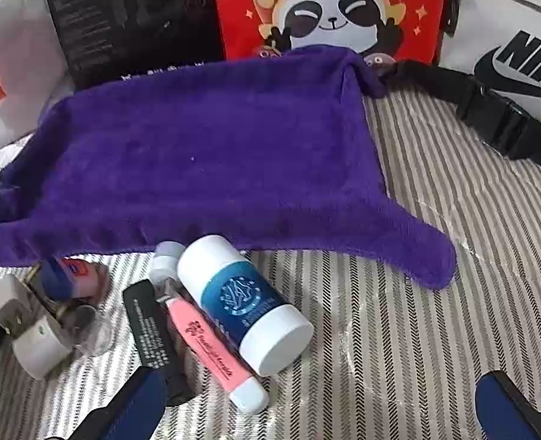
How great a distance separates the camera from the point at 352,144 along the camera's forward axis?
0.25m

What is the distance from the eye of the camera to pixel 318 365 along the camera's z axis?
0.565 ft

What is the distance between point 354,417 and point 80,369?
0.531ft

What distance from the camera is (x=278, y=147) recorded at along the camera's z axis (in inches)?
11.37

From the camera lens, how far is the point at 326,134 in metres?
0.29

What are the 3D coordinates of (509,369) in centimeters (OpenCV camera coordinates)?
(12.6, 7.7, 15.0)

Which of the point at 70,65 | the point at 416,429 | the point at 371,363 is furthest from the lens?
the point at 70,65

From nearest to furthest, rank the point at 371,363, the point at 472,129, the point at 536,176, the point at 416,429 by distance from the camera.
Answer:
1. the point at 416,429
2. the point at 371,363
3. the point at 536,176
4. the point at 472,129

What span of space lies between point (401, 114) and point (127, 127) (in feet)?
0.89

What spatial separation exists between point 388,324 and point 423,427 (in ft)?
0.20

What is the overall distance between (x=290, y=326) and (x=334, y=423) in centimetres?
5.3

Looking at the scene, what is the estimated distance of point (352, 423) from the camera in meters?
0.15

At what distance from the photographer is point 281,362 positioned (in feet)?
0.54

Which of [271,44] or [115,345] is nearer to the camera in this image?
[115,345]

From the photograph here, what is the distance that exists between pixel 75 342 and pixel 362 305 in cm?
18.0

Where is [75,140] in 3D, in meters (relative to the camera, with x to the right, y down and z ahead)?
(-0.216, -0.092, 0.356)

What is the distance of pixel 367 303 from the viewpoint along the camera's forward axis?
19.2 cm

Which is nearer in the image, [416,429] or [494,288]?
[416,429]

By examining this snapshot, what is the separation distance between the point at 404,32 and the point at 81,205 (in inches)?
13.63

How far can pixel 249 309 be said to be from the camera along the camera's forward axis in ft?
0.53

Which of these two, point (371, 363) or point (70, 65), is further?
point (70, 65)

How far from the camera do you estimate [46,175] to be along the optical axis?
12.68 inches

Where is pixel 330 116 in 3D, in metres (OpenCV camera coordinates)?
(0.051, -0.093, 0.311)
